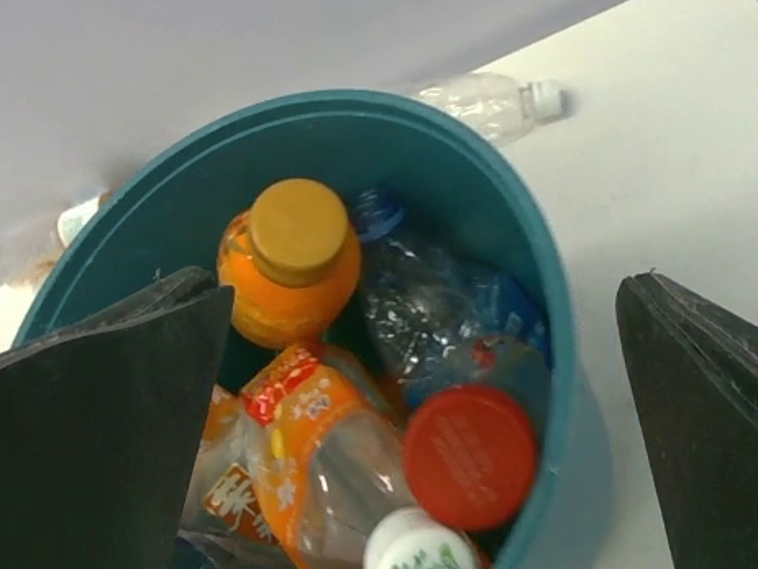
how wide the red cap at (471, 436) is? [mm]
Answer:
About 39 mm.
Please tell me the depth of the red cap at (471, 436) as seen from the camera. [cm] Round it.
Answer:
Its depth is about 21 cm.
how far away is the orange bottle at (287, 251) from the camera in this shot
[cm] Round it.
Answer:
The orange bottle at (287, 251) sits about 28 cm away.
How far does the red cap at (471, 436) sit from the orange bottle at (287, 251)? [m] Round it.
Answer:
Around 0.11 m.
